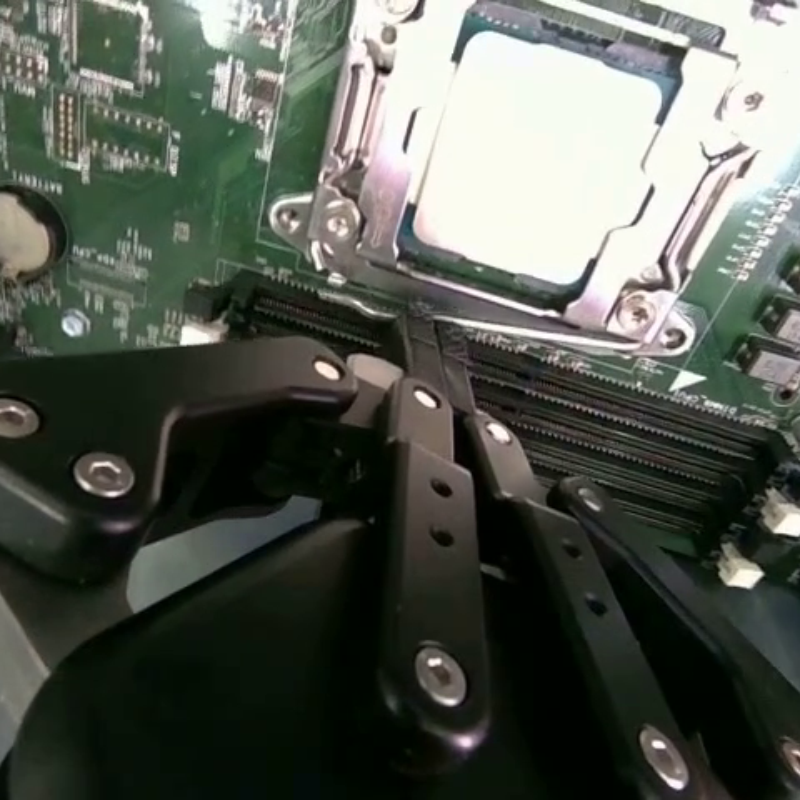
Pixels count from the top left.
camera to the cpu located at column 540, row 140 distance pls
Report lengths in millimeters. approx. 130 millimeters
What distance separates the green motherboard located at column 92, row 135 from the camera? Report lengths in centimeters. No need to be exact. approx. 15 centimeters
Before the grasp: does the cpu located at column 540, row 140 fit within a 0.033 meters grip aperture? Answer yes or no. no
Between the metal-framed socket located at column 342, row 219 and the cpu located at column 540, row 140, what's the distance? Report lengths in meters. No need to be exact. approx. 0.04 meters
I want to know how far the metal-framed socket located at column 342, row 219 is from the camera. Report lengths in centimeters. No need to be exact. approx. 15 centimeters
